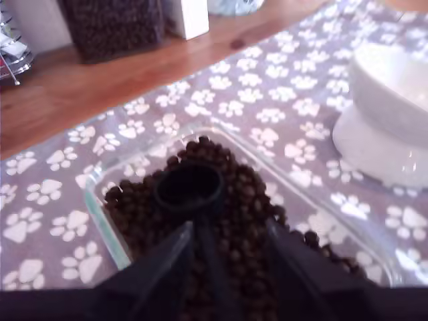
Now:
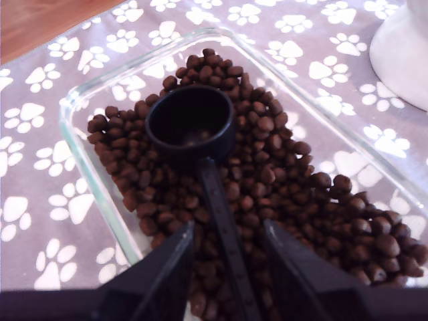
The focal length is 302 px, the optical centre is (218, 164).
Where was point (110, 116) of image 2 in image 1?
[124, 187]
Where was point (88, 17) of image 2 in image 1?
[103, 111]
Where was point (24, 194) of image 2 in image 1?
[40, 257]
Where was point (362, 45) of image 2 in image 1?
[326, 131]
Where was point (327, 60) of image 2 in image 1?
[298, 143]
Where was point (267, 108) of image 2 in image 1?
[250, 179]
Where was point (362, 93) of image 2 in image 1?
[328, 168]
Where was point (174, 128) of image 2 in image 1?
[176, 195]
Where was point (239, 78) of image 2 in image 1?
[227, 157]
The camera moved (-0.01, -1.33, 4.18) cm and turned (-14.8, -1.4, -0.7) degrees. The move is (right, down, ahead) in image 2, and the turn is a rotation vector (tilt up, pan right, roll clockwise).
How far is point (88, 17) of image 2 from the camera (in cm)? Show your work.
Match in image 1: (103, 111)
Lens distortion: small
Without the rotation = (103, 111) rotated by (14.8, 1.4, 0.7) degrees = (103, 24)
Parallax in x = 103 - 88 = 15 px
Pixels from centre = 103 - 218 = -115 px
Depth = (focal length × move right - pixels from centre × move ahead) / parallax = (302 × (-0.01) - (-115) × 4.18) / 15 = (-3.02 - (-480.7)) / 15 = 477.68 / 15 = 31.8 cm
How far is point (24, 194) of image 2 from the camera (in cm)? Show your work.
Match in image 1: (40, 257)
Lens distortion: small
Without the rotation = (40, 257) rotated by (14.8, 1.4, 0.7) degrees = (56, 174)
Parallax in x = 56 - 24 = 32 px
Pixels from centre = 56 - 218 = -162 px
Depth = (focal length × move right - pixels from centre × move ahead) / parallax = (302 × (-0.01) - (-162) × 4.18) / 32 = (-3.02 - (-677.16)) / 32 = 674.14 / 32 = 21.1 cm
